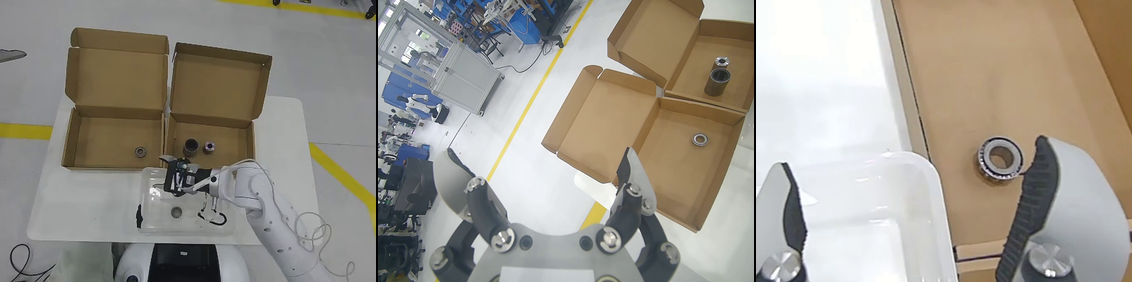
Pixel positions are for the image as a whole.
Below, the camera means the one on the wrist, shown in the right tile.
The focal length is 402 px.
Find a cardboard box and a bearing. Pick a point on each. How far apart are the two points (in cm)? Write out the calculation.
Cardboard box: at (1033, 43), depth ≈ 38.4 cm
Bearing: at (998, 156), depth ≈ 33.6 cm
Difference across the image ≈ 12.0 cm
Depth difference = 38.4 − 33.6 = 4.8 cm
Distance = √(difference across the image² + depth difference²) = √(12.0² + 4.8²) = 12.9 cm
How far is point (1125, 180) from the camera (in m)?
0.335
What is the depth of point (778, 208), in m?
0.102
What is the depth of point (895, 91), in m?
0.360
